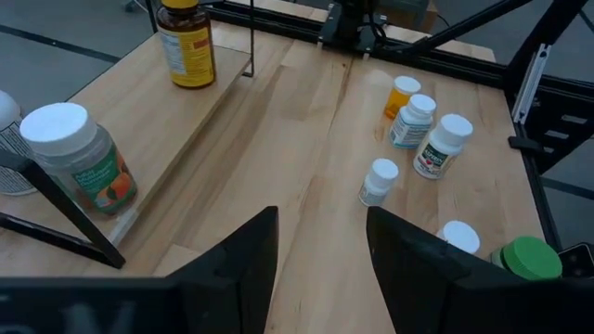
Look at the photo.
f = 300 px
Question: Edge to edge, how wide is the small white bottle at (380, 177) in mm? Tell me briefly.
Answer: I'd say 34 millimetres.

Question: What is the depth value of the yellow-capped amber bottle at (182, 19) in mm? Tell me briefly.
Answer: About 400 millimetres.

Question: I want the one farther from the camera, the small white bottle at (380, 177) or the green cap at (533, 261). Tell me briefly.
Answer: The small white bottle, it's more distant.

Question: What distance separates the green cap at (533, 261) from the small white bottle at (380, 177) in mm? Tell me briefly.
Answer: About 173 millimetres apart.

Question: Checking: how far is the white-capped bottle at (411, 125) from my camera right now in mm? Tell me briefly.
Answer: 469 millimetres, roughly.

